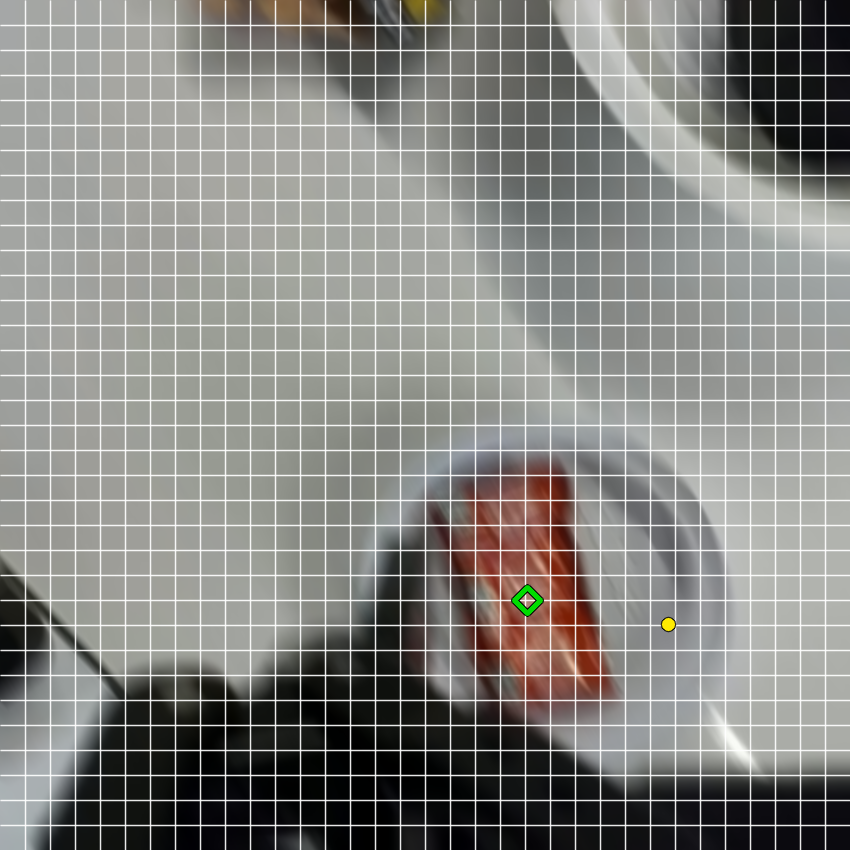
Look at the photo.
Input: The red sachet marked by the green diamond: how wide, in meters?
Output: 0.032 metres
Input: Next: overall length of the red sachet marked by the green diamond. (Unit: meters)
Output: 0.060 metres
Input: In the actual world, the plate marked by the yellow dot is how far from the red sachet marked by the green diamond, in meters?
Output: 0.039 metres
